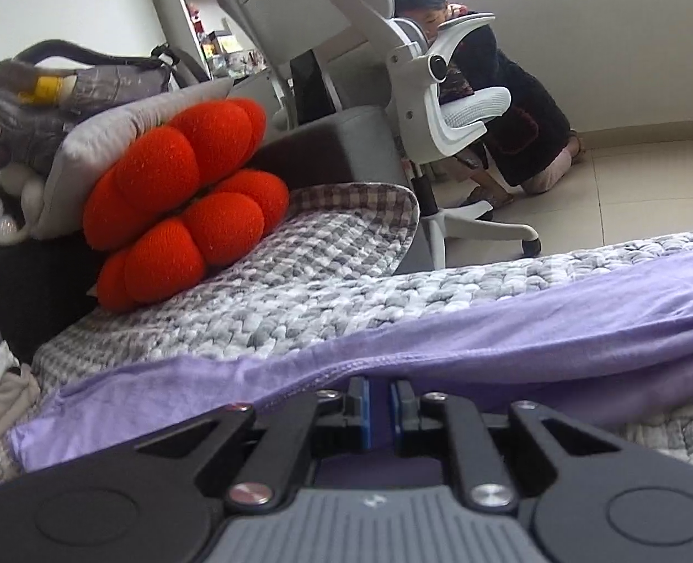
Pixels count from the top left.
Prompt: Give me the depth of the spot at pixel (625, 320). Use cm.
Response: 16.7

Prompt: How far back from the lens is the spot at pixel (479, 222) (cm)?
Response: 108.5

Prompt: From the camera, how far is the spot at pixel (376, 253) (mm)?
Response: 587

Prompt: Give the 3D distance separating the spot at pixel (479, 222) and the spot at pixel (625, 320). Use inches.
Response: 37.9

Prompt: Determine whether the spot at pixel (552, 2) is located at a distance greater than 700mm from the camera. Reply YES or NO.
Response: YES.

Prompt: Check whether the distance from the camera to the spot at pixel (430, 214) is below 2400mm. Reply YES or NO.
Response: YES.

